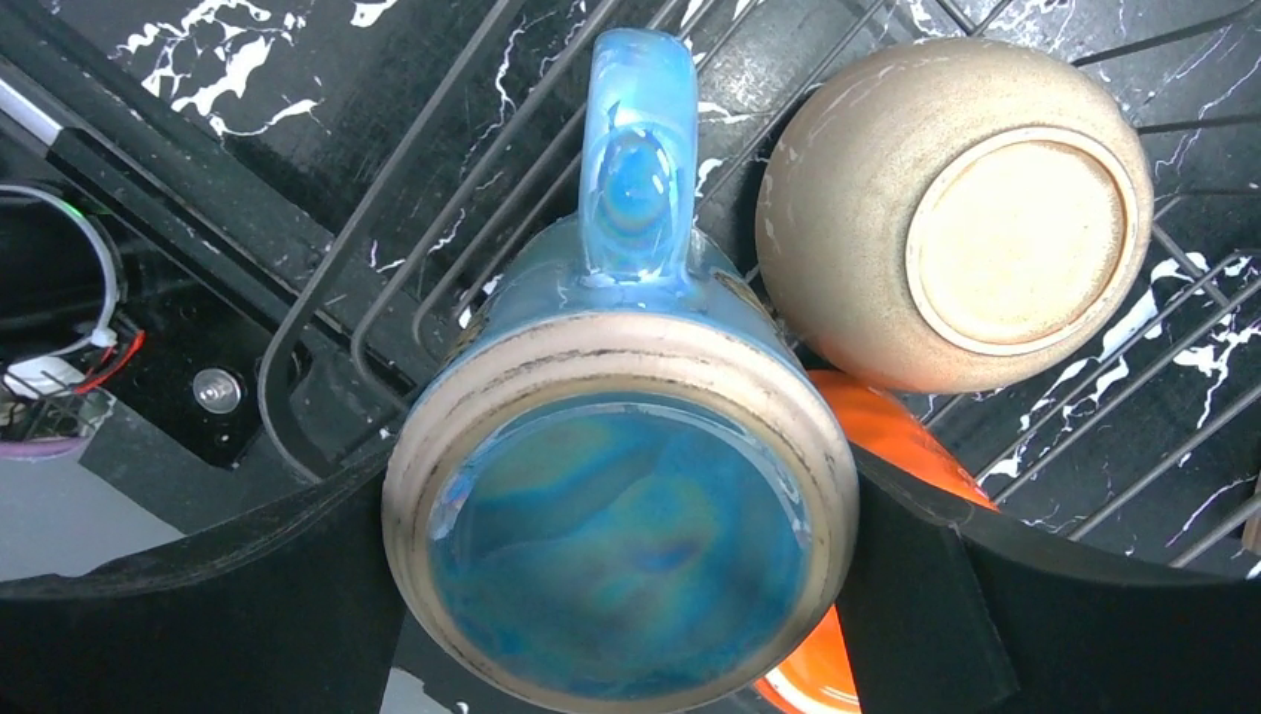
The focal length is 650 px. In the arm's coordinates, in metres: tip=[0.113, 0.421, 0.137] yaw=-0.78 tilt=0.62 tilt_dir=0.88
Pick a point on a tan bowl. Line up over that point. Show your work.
Tan bowl: pixel (956, 197)
Going straight down, the gripper lands at: (623, 446)
Error right in the picture ≈ 0.081 m
Error up in the picture ≈ 0.056 m
Picture right, in the arm's axes = (cos(yaw), sin(yaw)) = (cos(-0.78), sin(-0.78)) = (0.711, -0.703)
Picture up, in the arm's axes = (-sin(yaw), cos(yaw)) = (0.703, 0.711)
Move = error right * picture right + error up * picture up = 0.081 * (0.711, -0.703) + 0.056 * (0.703, 0.711) = (0.097, -0.017) m
Target = tip + move = (0.113, 0.421) + (0.097, -0.017) = (0.210, 0.404) m
Distance to move = sqrt(0.097^2 + (-0.017)^2) = 0.098 m
Lined up before moving (within 0.02 m)? 0.098 >= 0.02, so no
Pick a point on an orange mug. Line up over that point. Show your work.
Orange mug: pixel (808, 684)
Going straight down, the gripper lands at: (623, 446)
Error right in the picture ≈ 0.049 m
Error up in the picture ≈ -0.072 m
Picture right, in the arm's axes = (cos(yaw), sin(yaw)) = (cos(-0.78), sin(-0.78)) = (0.711, -0.703)
Picture up, in the arm's axes = (-sin(yaw), cos(yaw)) = (0.703, 0.711)
Move = error right * picture right + error up * picture up = 0.049 * (0.711, -0.703) + (-0.072) * (0.703, 0.711) = (-0.016, -0.086) m
Target = tip + move = (0.113, 0.421) + (-0.016, -0.086) = (0.097, 0.335) m
Distance to move = sqrt((-0.016)^2 + (-0.086)^2) = 0.087 m
Lined up before moving (within 0.02 m)? 0.087 >= 0.02, so no
